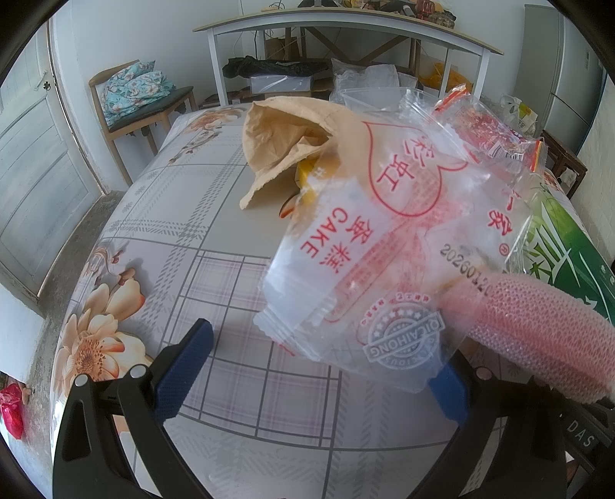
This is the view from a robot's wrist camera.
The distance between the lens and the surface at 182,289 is 0.131 m.
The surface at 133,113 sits 0.754 m from the camera.
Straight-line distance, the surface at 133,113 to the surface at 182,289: 1.235 m.
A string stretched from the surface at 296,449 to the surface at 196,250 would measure 0.134 m.
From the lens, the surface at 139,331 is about 0.113 m away.
